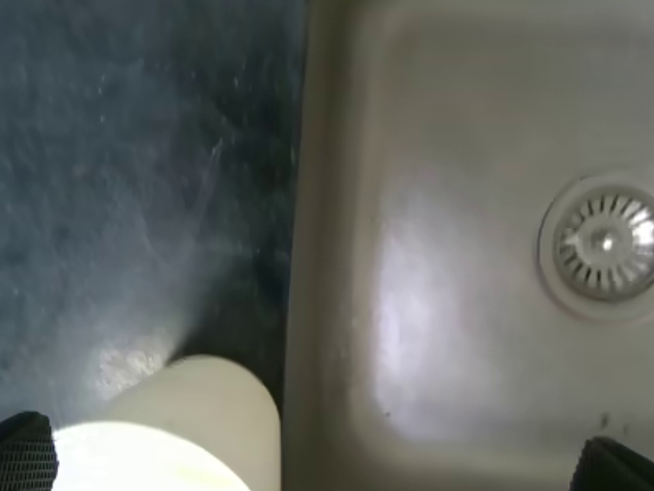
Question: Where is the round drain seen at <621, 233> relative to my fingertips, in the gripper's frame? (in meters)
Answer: right: 0.227 m, down: 0.097 m and forward: 0.300 m

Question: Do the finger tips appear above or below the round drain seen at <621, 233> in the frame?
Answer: below

